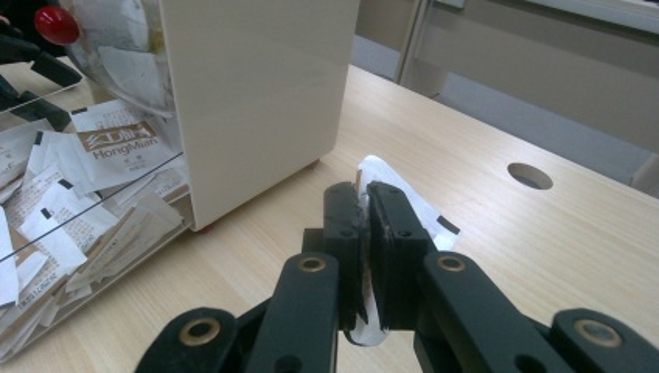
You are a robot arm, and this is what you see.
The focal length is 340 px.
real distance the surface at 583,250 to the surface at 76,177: 389 mm.
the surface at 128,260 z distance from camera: 197 mm.
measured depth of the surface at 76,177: 198 mm.
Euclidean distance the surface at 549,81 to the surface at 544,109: 113 mm.
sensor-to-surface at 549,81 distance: 1280 mm.
